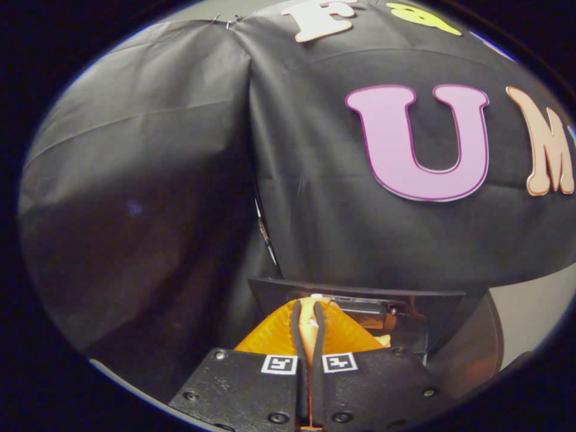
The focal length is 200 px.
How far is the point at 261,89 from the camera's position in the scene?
1.281 feet

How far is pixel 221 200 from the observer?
390 millimetres

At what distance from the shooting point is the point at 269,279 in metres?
0.30

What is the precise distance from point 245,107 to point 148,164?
27.6cm

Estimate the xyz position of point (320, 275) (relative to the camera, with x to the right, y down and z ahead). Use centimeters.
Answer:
(8.6, 18.7, 51.4)

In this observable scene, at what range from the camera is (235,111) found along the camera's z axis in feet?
1.24

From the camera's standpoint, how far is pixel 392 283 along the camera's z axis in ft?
1.41

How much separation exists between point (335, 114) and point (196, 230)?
1.300 ft

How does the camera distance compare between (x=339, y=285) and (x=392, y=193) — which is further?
(x=339, y=285)

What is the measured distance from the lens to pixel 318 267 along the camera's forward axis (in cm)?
51.2

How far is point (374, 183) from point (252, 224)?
0.30 meters

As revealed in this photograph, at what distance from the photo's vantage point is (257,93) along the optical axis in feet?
1.30

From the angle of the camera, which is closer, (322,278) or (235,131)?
(235,131)

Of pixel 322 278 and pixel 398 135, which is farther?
pixel 322 278

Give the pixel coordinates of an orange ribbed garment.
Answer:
(345, 336)

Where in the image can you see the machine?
(471, 351)

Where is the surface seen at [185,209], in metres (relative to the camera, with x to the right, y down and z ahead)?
(-0.186, -0.015, 0.324)

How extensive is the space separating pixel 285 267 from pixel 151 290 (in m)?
0.35

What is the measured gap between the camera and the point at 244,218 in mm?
454
